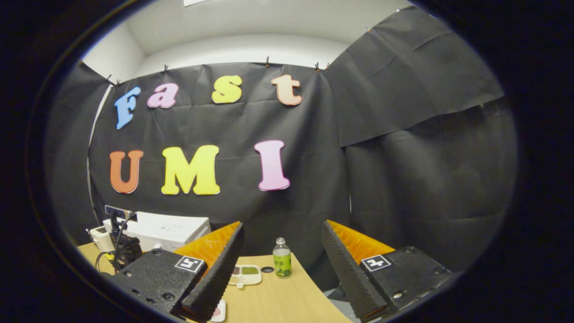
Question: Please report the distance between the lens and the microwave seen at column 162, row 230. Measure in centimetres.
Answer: 35.5

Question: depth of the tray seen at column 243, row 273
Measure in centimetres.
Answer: 44.7

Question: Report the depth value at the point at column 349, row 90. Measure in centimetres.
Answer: 79.7

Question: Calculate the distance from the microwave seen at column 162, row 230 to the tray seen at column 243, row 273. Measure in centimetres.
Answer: 35.4

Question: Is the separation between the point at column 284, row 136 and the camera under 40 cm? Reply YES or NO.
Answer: NO.

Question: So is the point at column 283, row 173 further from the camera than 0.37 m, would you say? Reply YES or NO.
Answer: YES.

